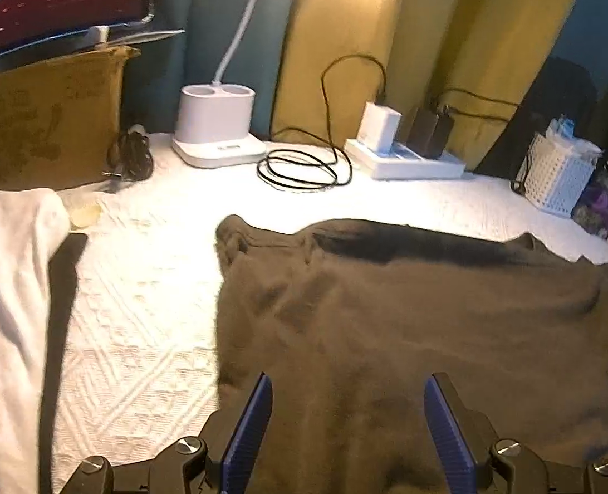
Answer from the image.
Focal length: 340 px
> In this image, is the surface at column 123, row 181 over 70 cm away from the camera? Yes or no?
no
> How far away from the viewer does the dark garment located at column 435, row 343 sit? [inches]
approximately 7.8 in
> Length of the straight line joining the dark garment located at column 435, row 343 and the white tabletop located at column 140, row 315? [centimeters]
approximately 18.5 cm
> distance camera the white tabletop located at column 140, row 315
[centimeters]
approximately 18.6 cm
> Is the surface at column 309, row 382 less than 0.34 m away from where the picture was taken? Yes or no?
yes
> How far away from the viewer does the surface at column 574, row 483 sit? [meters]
approximately 0.047 m
